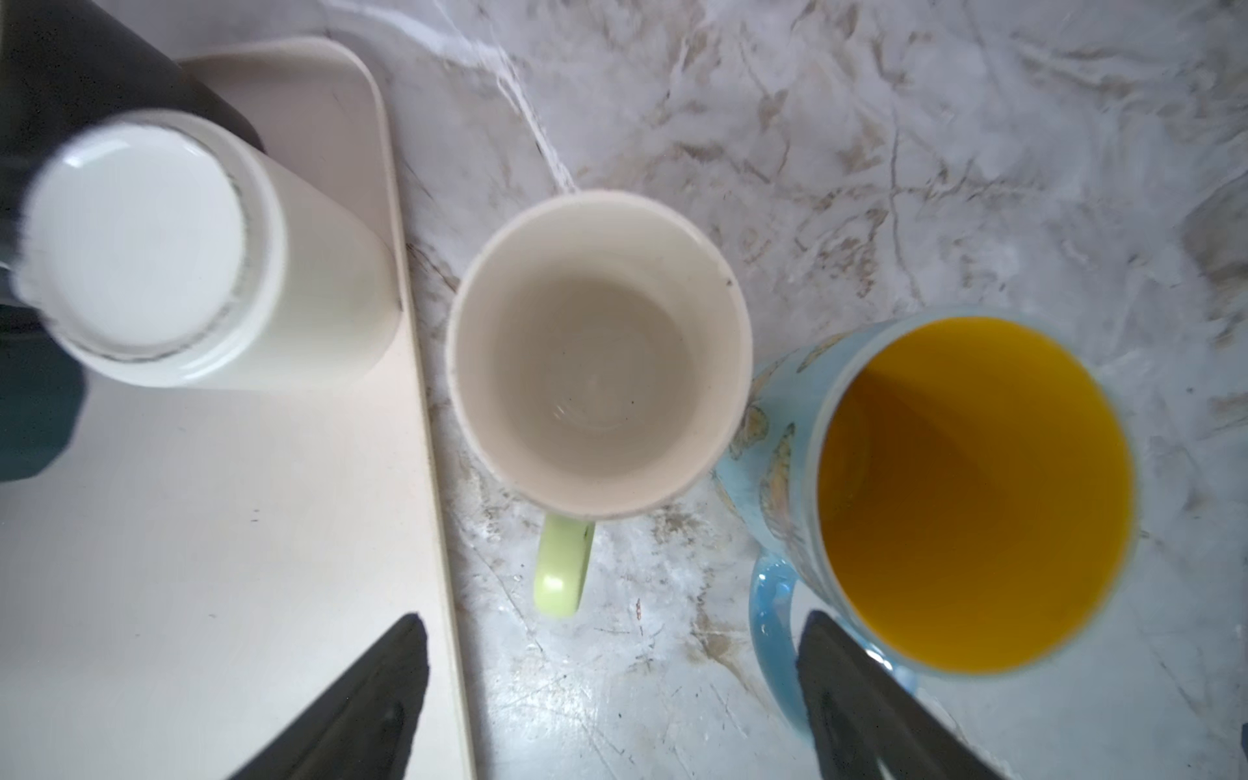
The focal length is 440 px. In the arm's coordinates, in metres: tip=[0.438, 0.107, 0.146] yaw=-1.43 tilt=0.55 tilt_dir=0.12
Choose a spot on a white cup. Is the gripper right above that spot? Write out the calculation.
White cup: pixel (587, 394)
Spot straight below the gripper: (614, 519)
Error right in the image ≈ -0.014 m
Error up in the image ≈ 0.058 m
Image right, in the arm's axes = (cos(yaw), sin(yaw)) = (cos(-1.43), sin(-1.43)) = (0.140, -0.990)
Image up, in the arm's axes = (-sin(yaw), cos(yaw)) = (0.990, 0.140)
Move = error right × image right + error up × image up = -0.014 × (0.140, -0.990) + 0.058 × (0.990, 0.140) = (0.055, 0.022) m
Goal = tip + move = (0.438, 0.107) + (0.055, 0.022) = (0.493, 0.129) m
Distance to move = √(0.055² + 0.022²) = 0.059 m
Lined up (within 0.02 m)? 0.059 ≥ 0.02, so no
